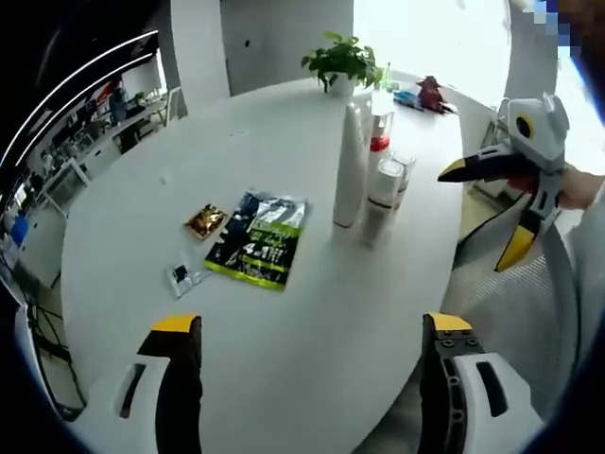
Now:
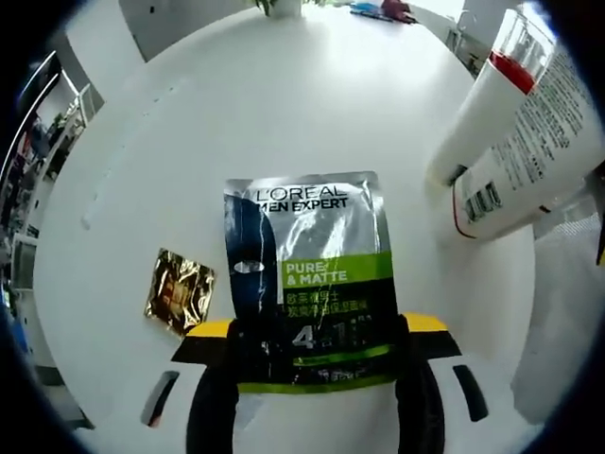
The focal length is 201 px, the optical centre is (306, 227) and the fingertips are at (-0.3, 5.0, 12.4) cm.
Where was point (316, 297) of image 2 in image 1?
[262, 234]
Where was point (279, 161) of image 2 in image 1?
[281, 186]
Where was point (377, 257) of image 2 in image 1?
[294, 229]
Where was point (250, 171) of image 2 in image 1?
[263, 186]
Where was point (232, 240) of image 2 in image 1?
[240, 206]
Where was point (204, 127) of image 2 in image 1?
[251, 161]
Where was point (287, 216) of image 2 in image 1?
[266, 204]
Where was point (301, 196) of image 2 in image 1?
[276, 199]
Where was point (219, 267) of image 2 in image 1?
[229, 214]
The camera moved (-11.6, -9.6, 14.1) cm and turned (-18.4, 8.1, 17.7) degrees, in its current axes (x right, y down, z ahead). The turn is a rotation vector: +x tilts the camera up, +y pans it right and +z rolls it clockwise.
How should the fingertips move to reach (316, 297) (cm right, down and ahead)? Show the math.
Match in image 1: (262, 234)
Lens distortion: small
Without the rotation = (262, 234) rotated by (18.4, -8.1, -17.7) degrees = (224, 187)
Shift in y = 187 - 297 = -110 px
Pixels from centre = 187 - 227 = -40 px
Depth = (focal length * move down - pixels from centre * move ahead) / shift = (201 * (-9.6) - (-40) * 14.1) / (-110) = (-1929.6 - (-564)) / (-110) = -1365.6 / (-110) = 12.4 cm
Right of the camera = (x - centre x) * depth / focal length = (316 - 306) * 12.4 / 201 = 0.6 cm
Down from the camera = (y - centre y) * depth / focal length = (297 - 227) * 12.4 / 201 = 4.3 cm
Offset = (right, down, depth) - fingertips = (0.6, 4.3, 12.4) - (-0.3, 5.0, 12.4) = (0.9, -0.7, 0.0) cm
If I closed now, would that point be between the fingertips? yes
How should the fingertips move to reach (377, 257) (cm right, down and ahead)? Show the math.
Match in image 1: (294, 229)
Lens distortion: small
Without the rotation = (294, 229) rotated by (18.4, -8.1, -17.7) degrees = (255, 171)
Shift in x = 255 - 377 = -122 px
Pixels from centre = 255 - 306 = -51 px
Depth = (focal length * move right - pixels from centre * move ahead) / shift = (201 * (-11.6) - (-51) * 14.1) / (-122) = (-2331.6 - (-719.1)) / (-122) = -1612.5 / (-122) = 13.2 cm
Right of the camera ≈ 4.9 cm
Down from the camera ≈ 2.1 cm
Offset = (right, down, depth) - fingertips = (4.9, 2.1, 13.2) - (-0.3, 5.0, 12.4) = (5.2, -2.9, 0.8) cm
If I closed now, would that point be between the fingertips? no
